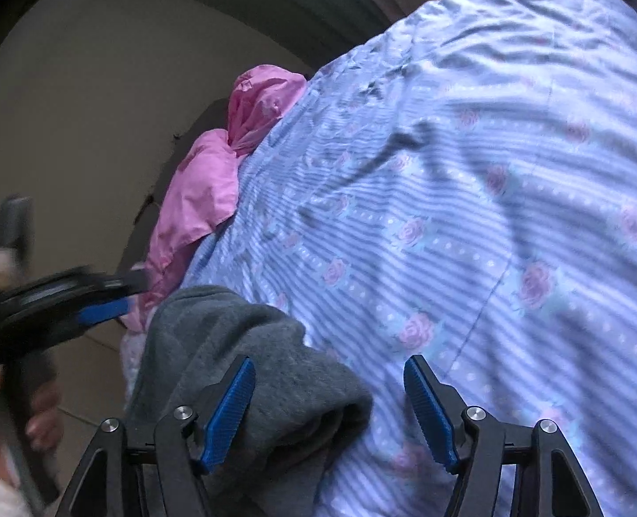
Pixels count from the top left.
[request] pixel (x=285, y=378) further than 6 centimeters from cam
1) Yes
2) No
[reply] 1)
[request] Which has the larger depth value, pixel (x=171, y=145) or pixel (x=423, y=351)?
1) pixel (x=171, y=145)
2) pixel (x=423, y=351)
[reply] 1)
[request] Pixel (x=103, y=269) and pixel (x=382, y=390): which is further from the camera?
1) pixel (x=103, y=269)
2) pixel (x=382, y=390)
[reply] 1)
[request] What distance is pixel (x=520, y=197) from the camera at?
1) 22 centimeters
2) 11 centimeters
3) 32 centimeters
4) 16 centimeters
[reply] 2)
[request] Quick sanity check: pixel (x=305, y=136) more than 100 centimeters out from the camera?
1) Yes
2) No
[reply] 2)
